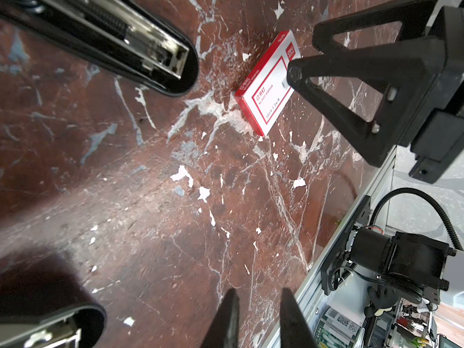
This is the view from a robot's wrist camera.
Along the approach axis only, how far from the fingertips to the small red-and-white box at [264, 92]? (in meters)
~0.122 meters.

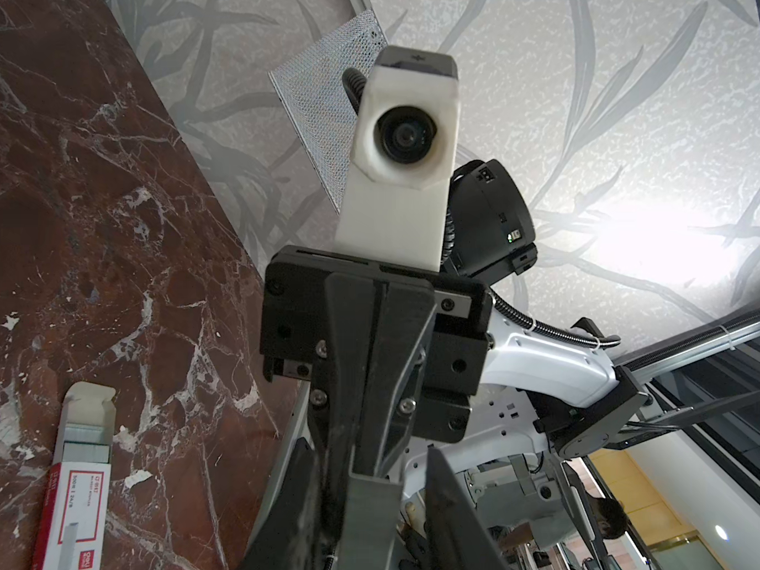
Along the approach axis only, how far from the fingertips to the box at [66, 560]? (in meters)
~0.078 meters.

